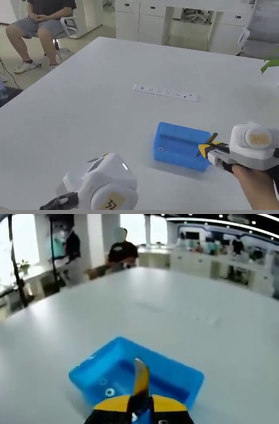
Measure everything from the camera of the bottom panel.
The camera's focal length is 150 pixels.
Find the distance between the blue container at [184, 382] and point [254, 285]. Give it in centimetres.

My estimate is 242.0 cm.

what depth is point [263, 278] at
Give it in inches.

62.4 in from the camera.

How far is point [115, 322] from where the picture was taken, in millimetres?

The camera is 424 mm from point [115, 322].

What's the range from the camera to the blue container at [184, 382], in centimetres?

It's 21.9 cm away.

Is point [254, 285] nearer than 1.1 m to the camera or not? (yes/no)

no

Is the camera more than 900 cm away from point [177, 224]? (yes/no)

no

